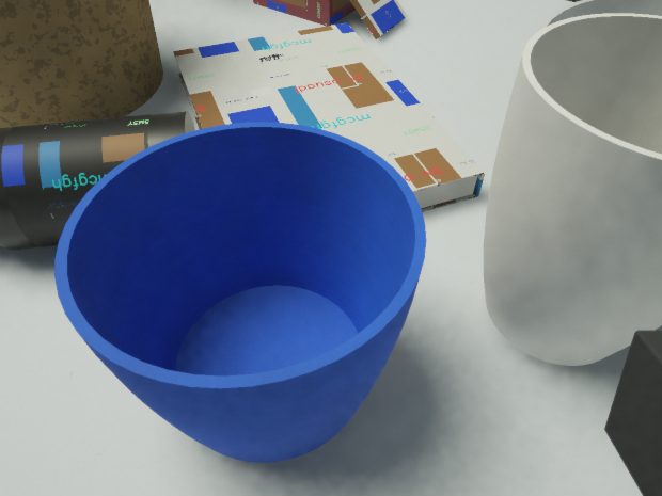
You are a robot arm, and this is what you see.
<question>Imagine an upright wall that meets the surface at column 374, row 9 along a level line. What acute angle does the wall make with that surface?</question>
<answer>46°</answer>
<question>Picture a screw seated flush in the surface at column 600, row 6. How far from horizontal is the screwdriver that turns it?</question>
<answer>9°</answer>
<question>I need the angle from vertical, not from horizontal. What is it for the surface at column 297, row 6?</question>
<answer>0°</answer>
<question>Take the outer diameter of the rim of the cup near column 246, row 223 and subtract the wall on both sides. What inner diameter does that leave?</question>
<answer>0.093 m</answer>
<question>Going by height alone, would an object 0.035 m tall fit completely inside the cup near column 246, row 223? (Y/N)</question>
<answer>Y</answer>
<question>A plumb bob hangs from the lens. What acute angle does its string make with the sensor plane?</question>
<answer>47°</answer>
